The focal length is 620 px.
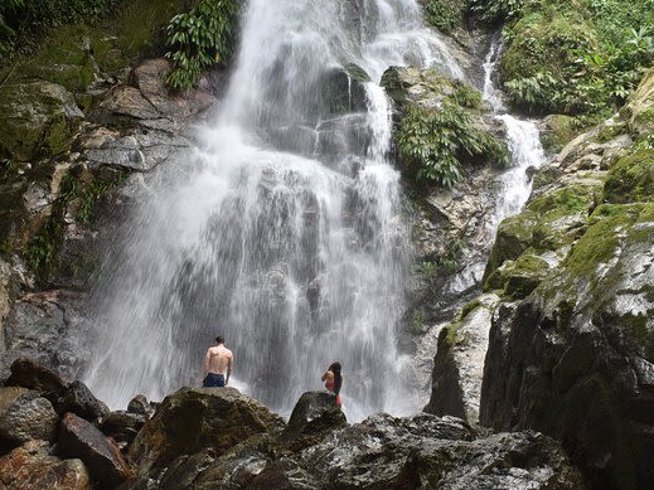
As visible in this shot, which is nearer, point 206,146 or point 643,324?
point 643,324

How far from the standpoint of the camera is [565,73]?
1663 centimetres

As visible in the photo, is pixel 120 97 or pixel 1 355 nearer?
pixel 1 355

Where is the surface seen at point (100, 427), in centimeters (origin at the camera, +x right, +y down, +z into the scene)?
(-307, 247, 846)

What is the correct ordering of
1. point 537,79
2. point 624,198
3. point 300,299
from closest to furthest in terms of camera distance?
point 624,198
point 300,299
point 537,79

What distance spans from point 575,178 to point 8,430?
10037 mm

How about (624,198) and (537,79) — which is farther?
(537,79)

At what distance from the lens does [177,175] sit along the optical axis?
44.8 ft

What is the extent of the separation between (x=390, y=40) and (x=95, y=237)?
11203 millimetres

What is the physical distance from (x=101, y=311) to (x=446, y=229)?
7.34m

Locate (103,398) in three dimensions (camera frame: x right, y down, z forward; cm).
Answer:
(-392, 270, 1100)

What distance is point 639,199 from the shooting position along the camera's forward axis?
25.5ft

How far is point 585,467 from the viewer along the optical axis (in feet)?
12.6

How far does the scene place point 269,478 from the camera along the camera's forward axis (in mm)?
4503

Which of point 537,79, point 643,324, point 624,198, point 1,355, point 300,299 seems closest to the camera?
point 643,324

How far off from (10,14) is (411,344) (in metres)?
11.6

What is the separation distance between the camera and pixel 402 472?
3.80 m

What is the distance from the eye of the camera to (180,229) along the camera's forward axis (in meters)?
13.0

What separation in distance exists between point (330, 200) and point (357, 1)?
9306 mm

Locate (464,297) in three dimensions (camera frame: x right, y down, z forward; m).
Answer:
(2.83, 1.09, 12.75)

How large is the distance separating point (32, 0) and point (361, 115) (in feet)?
26.7

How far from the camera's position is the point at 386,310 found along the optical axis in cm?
1279

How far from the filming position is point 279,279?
12.8m
